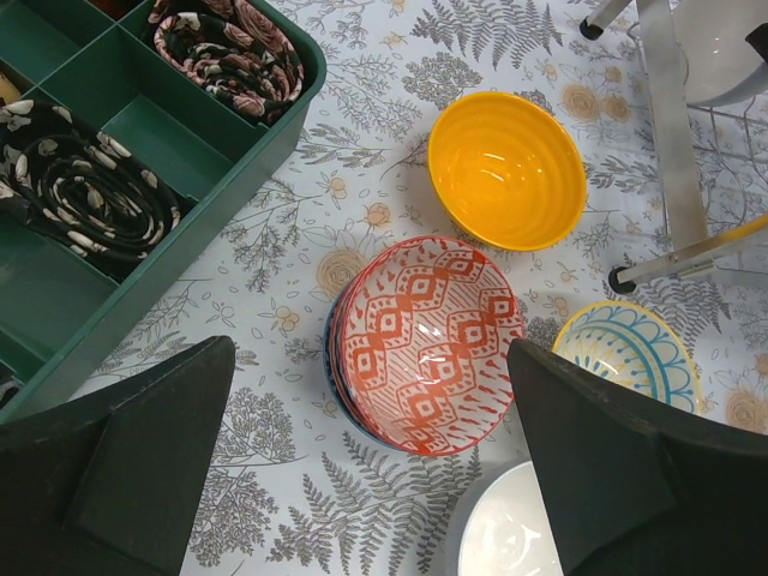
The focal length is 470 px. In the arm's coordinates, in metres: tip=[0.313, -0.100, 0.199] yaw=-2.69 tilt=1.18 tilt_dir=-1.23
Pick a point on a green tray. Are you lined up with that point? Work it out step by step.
Green tray: pixel (84, 75)
Where the gripper would land if lowered vertically: (300, 392)
Gap right in the image: about -0.144 m
Gap up in the image: about 0.175 m
Image right, in the arm's axes = (cos(yaw), sin(yaw)) = (cos(-2.69), sin(-2.69)) = (-0.900, -0.436)
Image up, in the arm's axes = (-sin(yaw), cos(yaw)) = (0.436, -0.900)
Move = gap right * image right + gap up * image up = -0.144 * (-0.900, -0.436) + 0.175 * (0.436, -0.900) = (0.206, -0.095) m
Target = tip + move = (0.313, -0.100) + (0.206, -0.095) = (0.519, -0.195) m
Distance to move = sqrt(0.206^2 + (-0.095)^2) = 0.227 m
Lined up (within 0.02 m)? 0.227 >= 0.02, so no
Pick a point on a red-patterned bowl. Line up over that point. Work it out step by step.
Red-patterned bowl: pixel (430, 317)
Where the gripper would land if lowered vertically: (300, 392)
Gap right in the image: about 0.074 m
Gap up in the image: about 0.045 m
Image right, in the arm's axes = (cos(yaw), sin(yaw)) = (cos(-2.69), sin(-2.69)) = (-0.900, -0.436)
Image up, in the arm's axes = (-sin(yaw), cos(yaw)) = (0.436, -0.900)
Move = gap right * image right + gap up * image up = 0.074 * (-0.900, -0.436) + 0.045 * (0.436, -0.900) = (-0.047, -0.073) m
Target = tip + move = (0.313, -0.100) + (-0.047, -0.073) = (0.266, -0.173) m
Distance to move = sqrt((-0.047)^2 + (-0.073)^2) = 0.087 m
Already lined up (within 0.02 m)? 0.087 >= 0.02, so no
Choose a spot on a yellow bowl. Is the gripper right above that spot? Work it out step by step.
Yellow bowl: pixel (508, 174)
Where the gripper would land if lowered vertically: (300, 392)
Gap right in the image: about 0.153 m
Gap up in the image: about 0.173 m
Image right, in the arm's axes = (cos(yaw), sin(yaw)) = (cos(-2.69), sin(-2.69)) = (-0.900, -0.436)
Image up, in the arm's axes = (-sin(yaw), cos(yaw)) = (0.436, -0.900)
Move = gap right * image right + gap up * image up = 0.153 * (-0.900, -0.436) + 0.173 * (0.436, -0.900) = (-0.062, -0.222) m
Target = tip + move = (0.313, -0.100) + (-0.062, -0.222) = (0.251, -0.322) m
Distance to move = sqrt((-0.062)^2 + (-0.222)^2) = 0.230 m
Lined up (within 0.02 m)? 0.230 >= 0.02, so no
